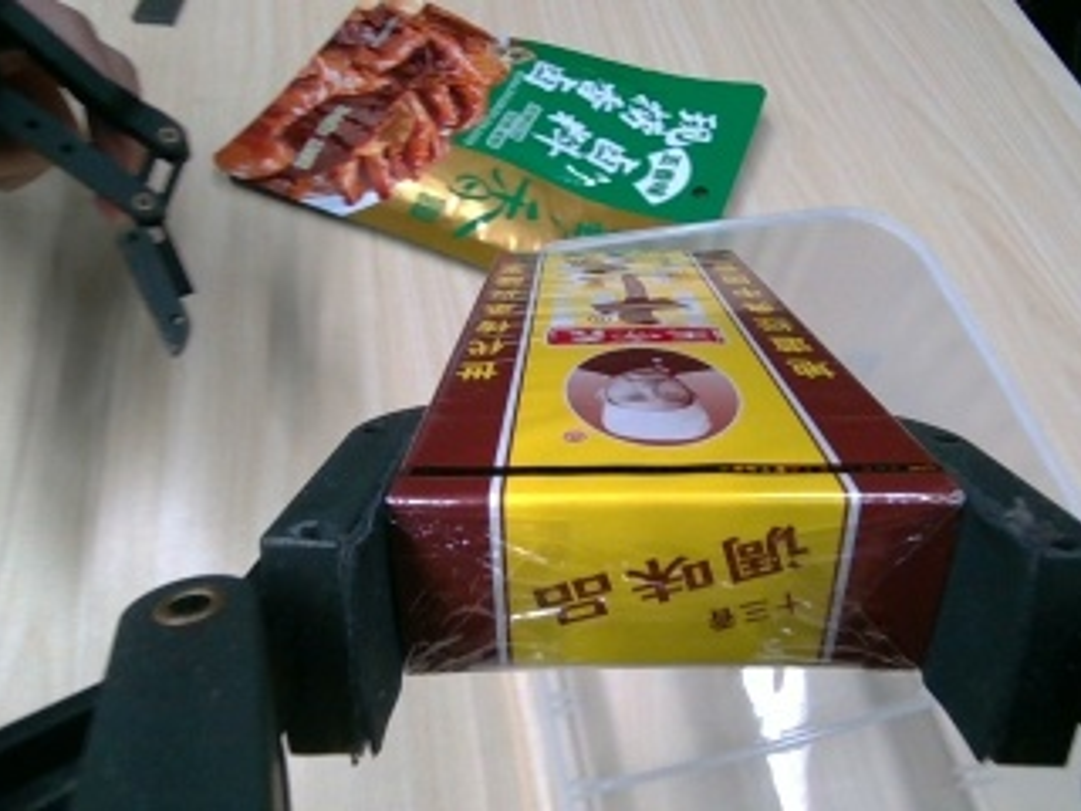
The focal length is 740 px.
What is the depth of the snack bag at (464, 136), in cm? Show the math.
True span ≈ 22.6 cm
Opposite edges: (282, 91), (724, 202)
Span in pixels = √((724 − 282)² + (202 − 91)²) = 456 px
Depth = focal length × true span / span in pixels = 740 × 22.6 / 456 = 36.7 cm
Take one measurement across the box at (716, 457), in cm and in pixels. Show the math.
True span ≈ 5.6 cm
Opposite edges: (406, 462), (926, 455)
Span in pixels = √((926 − 406)² + (462 − 455)²) = 520 px
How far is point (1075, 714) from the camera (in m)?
0.069
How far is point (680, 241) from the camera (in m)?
0.229
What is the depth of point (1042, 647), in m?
0.066
